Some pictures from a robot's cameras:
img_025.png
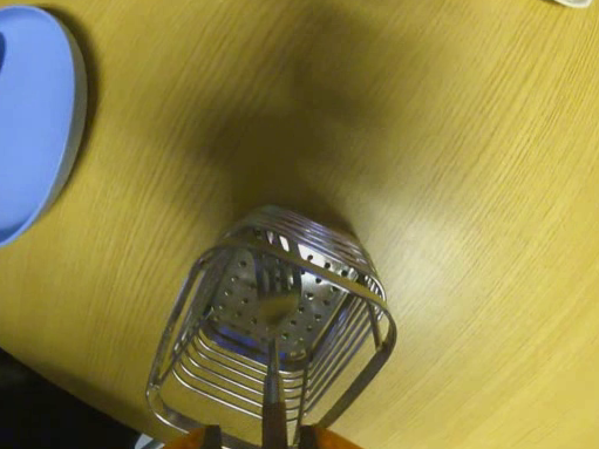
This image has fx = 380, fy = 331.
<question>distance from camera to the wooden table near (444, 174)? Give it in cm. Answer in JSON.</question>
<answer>{"result_cm": 20.3}</answer>
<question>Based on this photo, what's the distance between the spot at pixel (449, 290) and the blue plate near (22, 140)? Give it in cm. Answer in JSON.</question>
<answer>{"result_cm": 29.8}</answer>
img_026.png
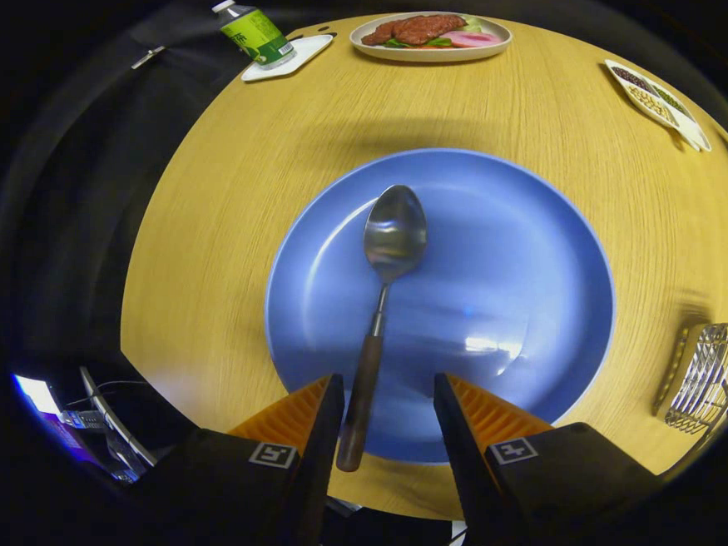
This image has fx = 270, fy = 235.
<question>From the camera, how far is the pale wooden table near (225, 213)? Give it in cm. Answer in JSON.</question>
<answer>{"result_cm": 22.4}</answer>
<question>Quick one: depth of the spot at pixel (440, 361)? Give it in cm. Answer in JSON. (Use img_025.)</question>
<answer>{"result_cm": 22.5}</answer>
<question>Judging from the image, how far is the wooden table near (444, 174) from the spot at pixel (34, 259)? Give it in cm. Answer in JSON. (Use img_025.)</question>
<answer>{"result_cm": 28.2}</answer>
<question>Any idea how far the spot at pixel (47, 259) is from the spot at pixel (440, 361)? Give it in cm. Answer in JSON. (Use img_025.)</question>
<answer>{"result_cm": 28.5}</answer>
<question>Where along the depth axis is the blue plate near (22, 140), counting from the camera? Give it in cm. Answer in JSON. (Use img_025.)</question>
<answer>{"result_cm": 20.7}</answer>
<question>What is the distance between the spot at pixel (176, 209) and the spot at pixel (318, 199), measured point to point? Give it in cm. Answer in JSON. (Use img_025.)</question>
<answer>{"result_cm": 8.2}</answer>
